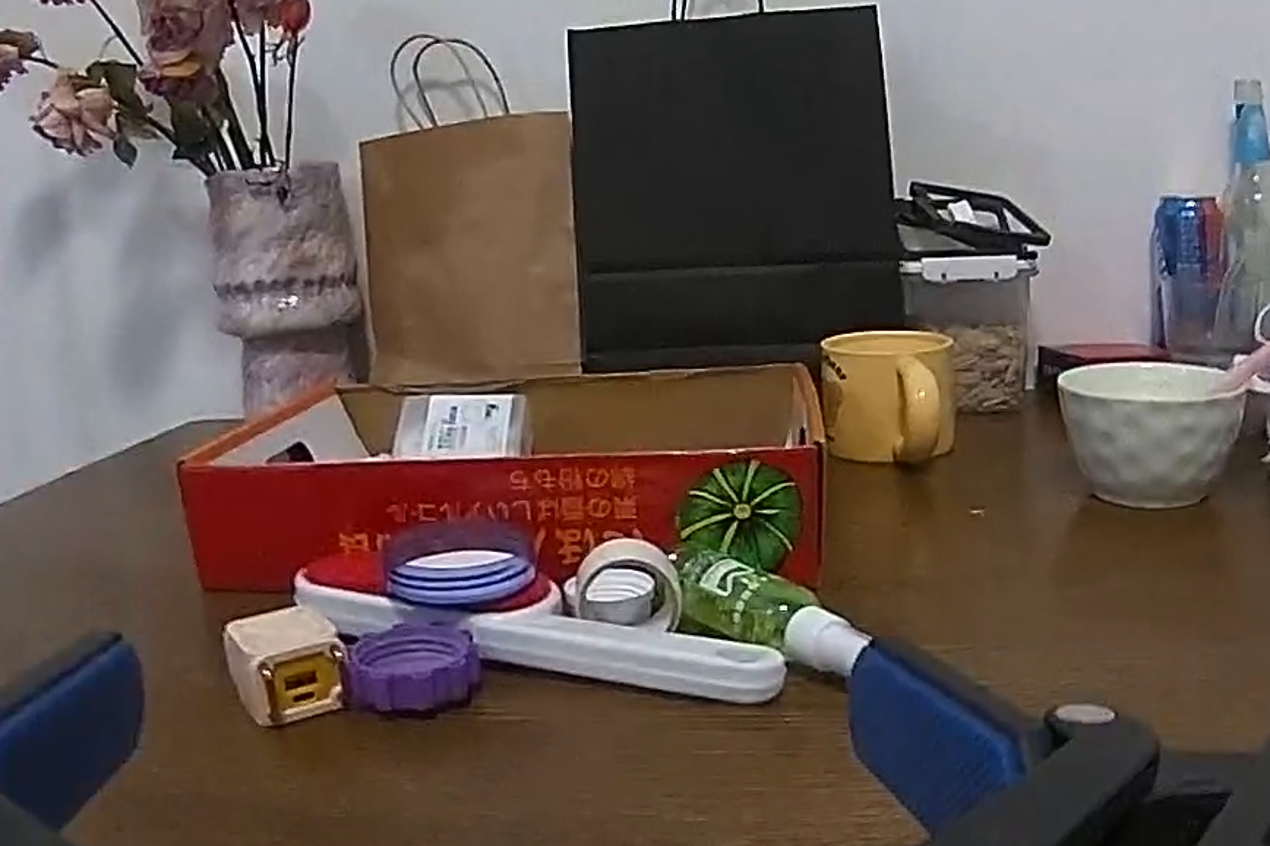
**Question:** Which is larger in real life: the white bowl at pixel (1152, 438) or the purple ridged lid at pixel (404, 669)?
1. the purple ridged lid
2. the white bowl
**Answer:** 2.

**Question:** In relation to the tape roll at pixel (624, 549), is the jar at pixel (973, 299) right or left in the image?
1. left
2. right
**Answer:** 2.

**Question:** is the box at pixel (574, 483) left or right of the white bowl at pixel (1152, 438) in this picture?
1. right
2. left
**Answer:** 2.

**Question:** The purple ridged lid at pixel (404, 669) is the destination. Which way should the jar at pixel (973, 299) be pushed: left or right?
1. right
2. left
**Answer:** 2.

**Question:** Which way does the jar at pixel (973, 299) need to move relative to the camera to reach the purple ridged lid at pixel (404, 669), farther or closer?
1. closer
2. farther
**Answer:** 1.

